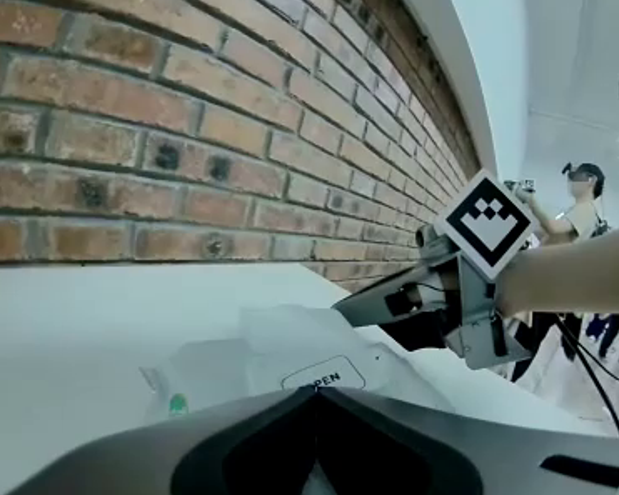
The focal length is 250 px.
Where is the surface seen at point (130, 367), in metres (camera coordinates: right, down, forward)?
(-0.139, 0.089, 0.158)

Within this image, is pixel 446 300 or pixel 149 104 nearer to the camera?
pixel 446 300

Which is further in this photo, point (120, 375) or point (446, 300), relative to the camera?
point (446, 300)

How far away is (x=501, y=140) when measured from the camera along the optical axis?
1.206m

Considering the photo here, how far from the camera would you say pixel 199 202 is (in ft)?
1.164

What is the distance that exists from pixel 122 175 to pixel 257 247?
9.84 inches

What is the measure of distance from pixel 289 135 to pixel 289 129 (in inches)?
0.46

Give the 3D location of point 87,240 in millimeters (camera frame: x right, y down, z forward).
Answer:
(-275, -14, 258)

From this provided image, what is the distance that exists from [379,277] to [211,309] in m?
0.720

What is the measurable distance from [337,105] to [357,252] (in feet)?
1.297

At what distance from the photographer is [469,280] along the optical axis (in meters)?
0.168

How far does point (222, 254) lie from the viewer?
1.349 feet

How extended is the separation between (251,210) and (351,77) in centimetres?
35.5

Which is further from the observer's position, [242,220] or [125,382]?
[242,220]

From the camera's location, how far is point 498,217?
0.166 metres

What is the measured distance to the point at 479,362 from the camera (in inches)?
7.10

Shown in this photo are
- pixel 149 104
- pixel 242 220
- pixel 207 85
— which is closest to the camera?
pixel 149 104

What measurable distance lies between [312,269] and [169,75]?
46.3cm

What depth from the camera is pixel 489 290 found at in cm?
16.3

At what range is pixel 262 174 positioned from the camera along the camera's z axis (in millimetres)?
418

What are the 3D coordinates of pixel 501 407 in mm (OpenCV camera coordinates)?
(229, 186, 217)

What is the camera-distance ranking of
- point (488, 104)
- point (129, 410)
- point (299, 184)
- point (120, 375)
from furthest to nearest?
point (488, 104)
point (299, 184)
point (120, 375)
point (129, 410)

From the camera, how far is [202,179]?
1.140ft
